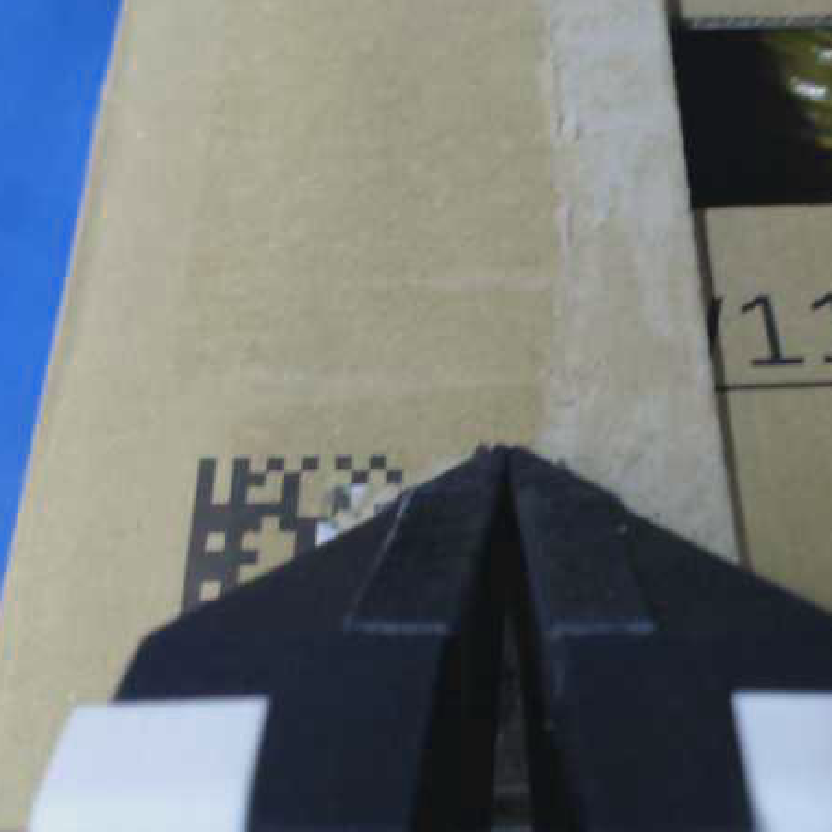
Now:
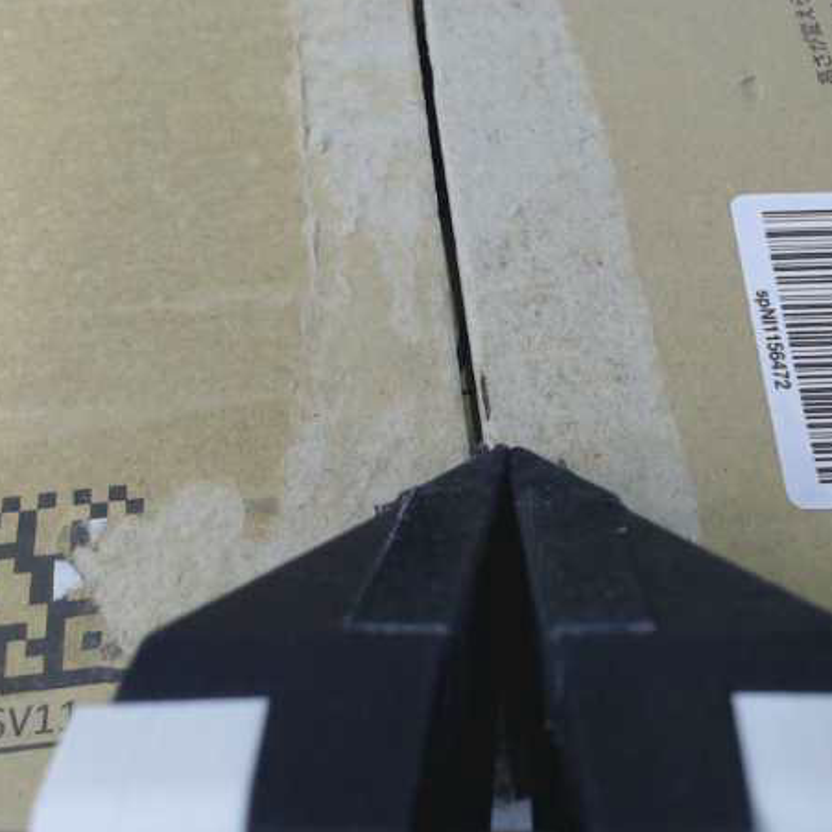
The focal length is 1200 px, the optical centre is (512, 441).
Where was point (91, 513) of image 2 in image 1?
[352, 480]
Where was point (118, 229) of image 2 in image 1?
[376, 204]
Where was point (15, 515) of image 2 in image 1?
[280, 475]
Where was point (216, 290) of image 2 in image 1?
[471, 271]
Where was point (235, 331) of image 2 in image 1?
[490, 312]
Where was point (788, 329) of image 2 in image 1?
moved
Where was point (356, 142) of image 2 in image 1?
[608, 133]
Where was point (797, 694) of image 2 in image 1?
on the gripper
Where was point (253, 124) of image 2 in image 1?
[506, 108]
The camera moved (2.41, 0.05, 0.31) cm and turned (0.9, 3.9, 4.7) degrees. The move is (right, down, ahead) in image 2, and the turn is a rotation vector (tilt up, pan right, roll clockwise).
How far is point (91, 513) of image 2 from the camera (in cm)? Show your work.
Same point in image 1: (352, 480)
Lens distortion: small
Without the rotation = (352, 480) rotated by (-0.9, -3.9, -4.7) degrees = (272, 516)
Parallax in x = 272 - 91 = 181 px
Pixels from centre = 272 - 512 = -240 px
Depth = (focal length * move right - pixels from centre * move ahead) / parallax = (1200 * 2.41 - (-240) * 0.31) / 181 = (2892 - (-74.4)) / 181 = 2966.4 / 181 = 16.4 cm
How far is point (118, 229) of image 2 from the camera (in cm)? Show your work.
Same point in image 1: (376, 204)
Lens distortion: small
Without the rotation = (376, 204) rotated by (-0.9, -3.9, -4.7) degrees = (275, 236)
Parallax in x = 275 - 118 = 157 px
Pixels from centre = 275 - 512 = -237 px
Depth = (focal length * move right - pixels from centre * move ahead) / parallax = (1200 * 2.41 - (-237) * 0.31) / 157 = (2892 - (-73.47)) / 157 = 2965.47 / 157 = 18.9 cm
